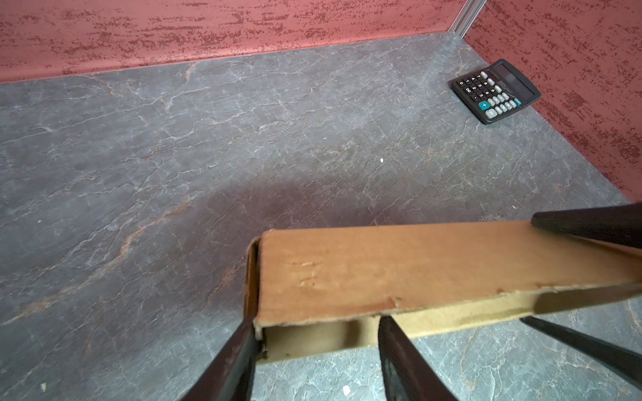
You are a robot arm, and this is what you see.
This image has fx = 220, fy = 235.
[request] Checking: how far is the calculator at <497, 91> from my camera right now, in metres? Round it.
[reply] 0.48 m
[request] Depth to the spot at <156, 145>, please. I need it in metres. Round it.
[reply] 0.30 m
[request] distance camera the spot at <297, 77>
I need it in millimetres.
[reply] 418 mm
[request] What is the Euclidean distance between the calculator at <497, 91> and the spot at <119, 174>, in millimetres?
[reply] 682 mm
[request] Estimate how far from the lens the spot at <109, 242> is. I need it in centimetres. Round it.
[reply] 24 cm
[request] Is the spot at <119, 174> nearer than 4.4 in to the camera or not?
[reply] no
